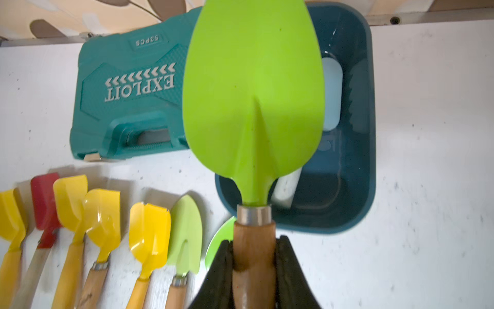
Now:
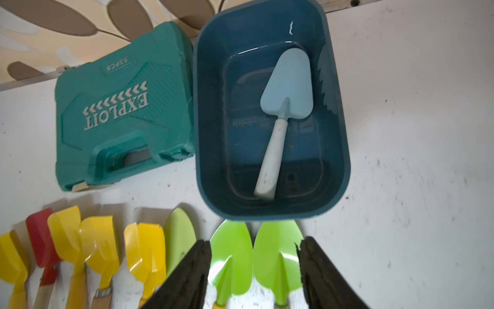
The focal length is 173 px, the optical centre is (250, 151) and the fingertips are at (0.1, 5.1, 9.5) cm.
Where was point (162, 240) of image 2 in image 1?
[168, 224]
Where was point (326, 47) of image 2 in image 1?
[366, 62]
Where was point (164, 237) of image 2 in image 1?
[170, 222]
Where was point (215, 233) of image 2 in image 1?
[222, 228]
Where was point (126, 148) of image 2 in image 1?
[144, 127]
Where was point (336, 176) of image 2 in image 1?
[354, 195]
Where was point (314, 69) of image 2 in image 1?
[346, 83]
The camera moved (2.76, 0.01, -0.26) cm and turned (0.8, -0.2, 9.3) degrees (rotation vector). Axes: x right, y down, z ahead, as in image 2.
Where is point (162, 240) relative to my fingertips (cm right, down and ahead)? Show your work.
Match in image 1: (168, 224)
Lens distortion: small
Corrected for the turn = (168, 224) rotated by (-0.8, 0.2, -9.3) degrees = (181, 239)
Parallax in x = 181 − 162 = 19 px
Pixels from centre = 181 − 250 = -69 px
Depth = (focal length × move right − pixels from centre × move ahead) ÷ parallax = (173 × 2.76 − (-69) × (-0.26)) ÷ 19 = (477.48 − 17.94) ÷ 19 = 459.54 ÷ 19 = 24.2 cm
Right of the camera ≈ -12.4 cm
Down from the camera ≈ 11.6 cm
Offset = (right, down, depth) − fingertips = (-12.4, 11.6, 24.2) − (0.1, 5.1, 9.5) = (-12.5, 6.5, 14.7) cm
Between the fingers? no
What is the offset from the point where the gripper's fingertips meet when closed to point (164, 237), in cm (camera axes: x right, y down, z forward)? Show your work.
Match in image 1: (170, 222)
Lens distortion: small
Corrected for the turn = (170, 222) rotated by (-0.8, 0.2, -9.3) degrees = (183, 237)
Parallax in x = 183 − 164 = 19 px
Pixels from centre = 183 − 250 = -67 px
Depth = (focal length × move right − pixels from centre × move ahead) ÷ parallax = (173 × 2.76 − (-67) × (-0.26)) ÷ 19 = (477.48 − 17.42) ÷ 19 = 460.06 ÷ 19 = 24.2 cm
Right of the camera ≈ -12.1 cm
Down from the camera ≈ 11.3 cm
Offset = (right, down, depth) − fingertips = (-12.1, 11.3, 24.2) − (0.1, 5.1, 9.5) = (-12.2, 6.2, 14.7) cm
Between the fingers? no
